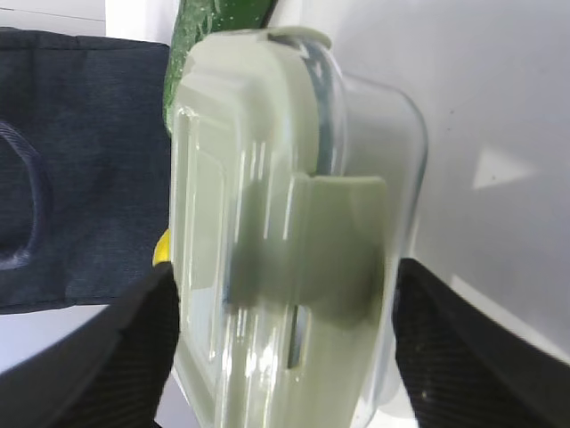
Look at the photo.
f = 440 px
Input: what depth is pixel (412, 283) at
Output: About 10.3 centimeters
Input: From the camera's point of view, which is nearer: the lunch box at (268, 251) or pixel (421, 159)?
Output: The lunch box at (268, 251)
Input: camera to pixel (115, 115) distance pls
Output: About 36.7 centimeters
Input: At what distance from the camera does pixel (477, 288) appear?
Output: About 12.4 centimeters
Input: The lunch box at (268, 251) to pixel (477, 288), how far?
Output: About 6.1 centimeters
